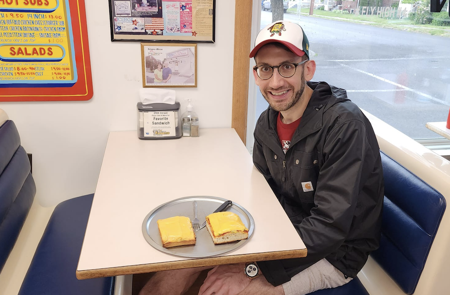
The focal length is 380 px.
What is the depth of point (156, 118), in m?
1.862
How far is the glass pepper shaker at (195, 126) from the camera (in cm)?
192.5
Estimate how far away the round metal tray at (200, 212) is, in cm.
118.5
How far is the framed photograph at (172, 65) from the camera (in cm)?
191.7
